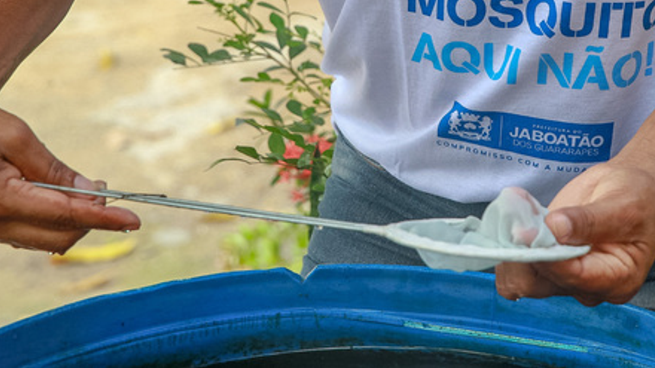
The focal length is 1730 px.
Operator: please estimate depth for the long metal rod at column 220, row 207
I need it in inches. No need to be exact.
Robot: 54 inches
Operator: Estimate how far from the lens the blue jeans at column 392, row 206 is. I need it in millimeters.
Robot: 1701 millimeters
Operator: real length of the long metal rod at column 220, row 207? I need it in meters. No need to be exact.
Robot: 0.28 meters
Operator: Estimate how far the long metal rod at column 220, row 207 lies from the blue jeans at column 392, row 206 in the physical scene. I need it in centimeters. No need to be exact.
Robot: 36 centimeters
